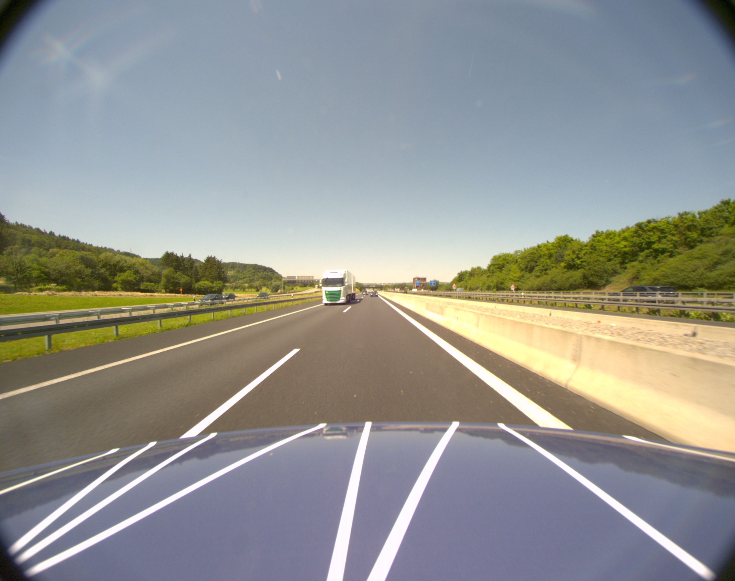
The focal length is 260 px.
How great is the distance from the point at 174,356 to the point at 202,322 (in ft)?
28.9

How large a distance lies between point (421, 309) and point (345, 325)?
5.49 m

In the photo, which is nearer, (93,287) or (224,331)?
(224,331)

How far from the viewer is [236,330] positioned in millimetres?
11674

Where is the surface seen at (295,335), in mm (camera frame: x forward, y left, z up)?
(9887, 2803, -1599)

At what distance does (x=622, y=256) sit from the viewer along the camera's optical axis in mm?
44993

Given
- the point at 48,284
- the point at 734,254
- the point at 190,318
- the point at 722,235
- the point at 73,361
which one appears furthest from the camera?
the point at 48,284

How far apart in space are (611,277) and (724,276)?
1614 cm

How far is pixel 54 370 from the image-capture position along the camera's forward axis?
6.10 m

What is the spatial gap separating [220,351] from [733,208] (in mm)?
60117

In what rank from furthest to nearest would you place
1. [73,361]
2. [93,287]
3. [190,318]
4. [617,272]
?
[93,287]
[617,272]
[190,318]
[73,361]

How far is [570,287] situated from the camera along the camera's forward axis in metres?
51.2

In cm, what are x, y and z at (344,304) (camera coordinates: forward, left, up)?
(2893, 271, -128)

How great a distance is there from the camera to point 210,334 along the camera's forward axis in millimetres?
10763

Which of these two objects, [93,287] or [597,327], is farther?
[93,287]

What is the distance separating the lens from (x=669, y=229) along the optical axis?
128 feet

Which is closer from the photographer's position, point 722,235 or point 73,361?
point 73,361

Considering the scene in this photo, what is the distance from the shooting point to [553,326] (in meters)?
6.82

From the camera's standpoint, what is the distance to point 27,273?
48.2m

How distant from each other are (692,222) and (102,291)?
109 meters

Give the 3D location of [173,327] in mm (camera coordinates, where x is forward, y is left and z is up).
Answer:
(13135, 9950, -1738)

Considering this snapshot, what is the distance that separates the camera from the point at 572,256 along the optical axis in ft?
174

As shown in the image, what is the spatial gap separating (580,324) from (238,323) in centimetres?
1507
